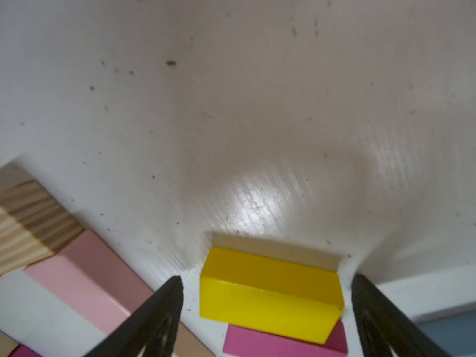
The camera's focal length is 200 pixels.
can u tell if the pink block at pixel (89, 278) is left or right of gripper With the gripper as reference, the pink block at pixel (89, 278) sits to the left.
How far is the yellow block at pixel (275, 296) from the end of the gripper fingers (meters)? The separation between the fingertips and the yellow block at pixel (275, 296) measures 0.012 m.
